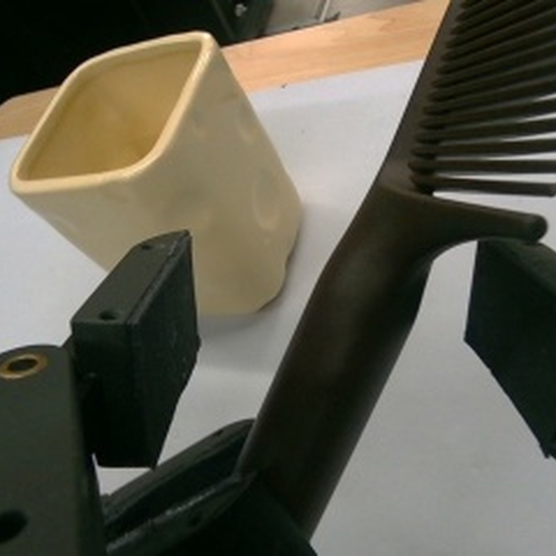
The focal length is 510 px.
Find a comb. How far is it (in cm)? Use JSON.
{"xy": [522, 52], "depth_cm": 9.0}
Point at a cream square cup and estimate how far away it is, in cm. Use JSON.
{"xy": [147, 161], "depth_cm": 17.3}
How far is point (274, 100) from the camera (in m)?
0.354
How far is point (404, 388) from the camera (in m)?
0.214
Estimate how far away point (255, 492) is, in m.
0.081
